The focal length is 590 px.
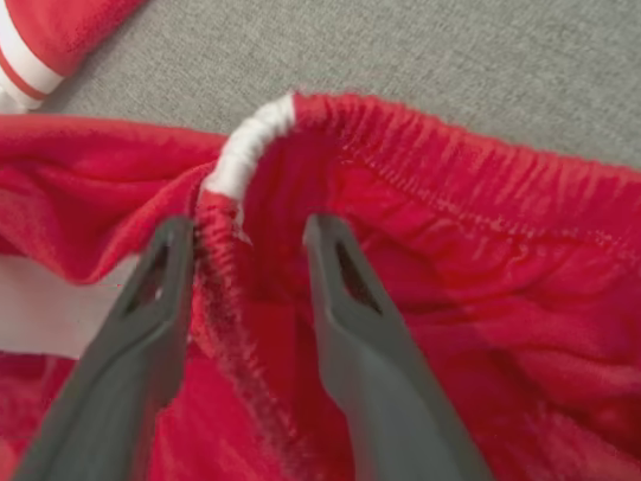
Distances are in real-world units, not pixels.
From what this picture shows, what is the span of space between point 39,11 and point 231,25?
6.4 centimetres

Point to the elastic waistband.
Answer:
[422,143]

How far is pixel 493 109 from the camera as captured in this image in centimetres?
12.8

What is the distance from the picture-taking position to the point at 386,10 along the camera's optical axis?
0.139 metres

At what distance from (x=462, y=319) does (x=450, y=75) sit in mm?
53

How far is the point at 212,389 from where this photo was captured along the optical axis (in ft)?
0.450

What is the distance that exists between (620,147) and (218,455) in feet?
0.346

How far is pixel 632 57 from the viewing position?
0.118 meters

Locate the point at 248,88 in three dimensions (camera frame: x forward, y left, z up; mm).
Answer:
(153, 19, 41)

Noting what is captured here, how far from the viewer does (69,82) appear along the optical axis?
18.0cm

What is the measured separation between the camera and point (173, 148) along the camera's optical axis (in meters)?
0.129

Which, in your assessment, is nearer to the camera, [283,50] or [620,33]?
[620,33]

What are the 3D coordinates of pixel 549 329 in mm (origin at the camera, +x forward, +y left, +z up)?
(112, -39, -15)

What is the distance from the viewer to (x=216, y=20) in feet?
0.519

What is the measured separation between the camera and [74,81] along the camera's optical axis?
0.180 meters

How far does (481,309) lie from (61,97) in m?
0.145

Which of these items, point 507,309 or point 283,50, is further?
point 283,50
